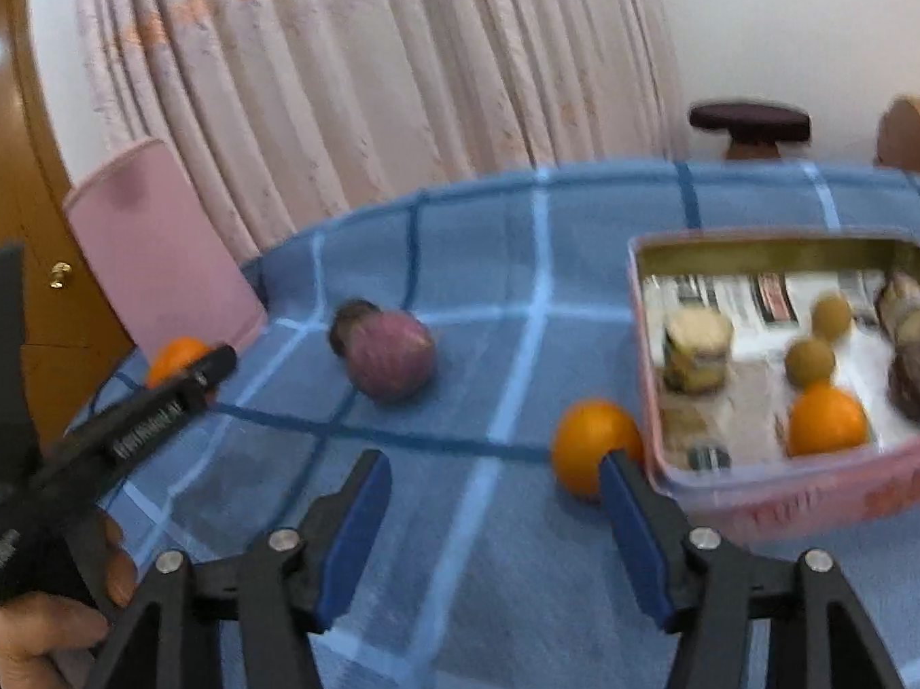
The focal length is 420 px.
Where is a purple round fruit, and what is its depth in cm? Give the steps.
Location: (388, 345)
Edge pixels: (390, 311), (390, 402)
Span in pixels = 402 − 311 = 91 px
Actual span ≈ 4.8 cm
Depth = focal length × actual span / span in pixels = 420 × 4.8 / 91 = 22.2 cm
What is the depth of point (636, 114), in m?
1.711
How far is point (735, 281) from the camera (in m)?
0.213
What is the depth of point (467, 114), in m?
1.178
